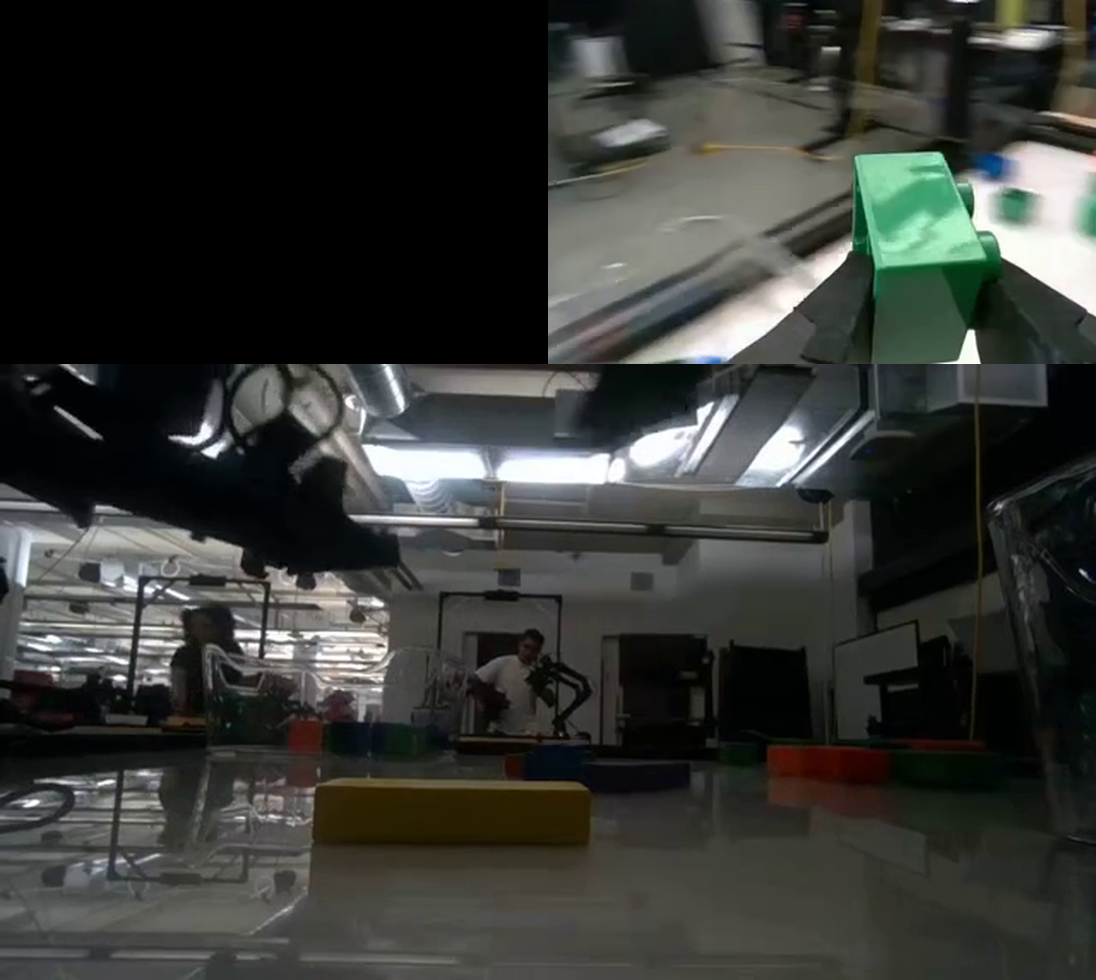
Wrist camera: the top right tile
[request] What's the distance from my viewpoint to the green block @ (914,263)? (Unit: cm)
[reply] 8.8 centimetres.
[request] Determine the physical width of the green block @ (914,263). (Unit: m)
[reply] 0.022 metres.
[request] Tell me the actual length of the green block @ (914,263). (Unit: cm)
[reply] 4.8 centimetres.
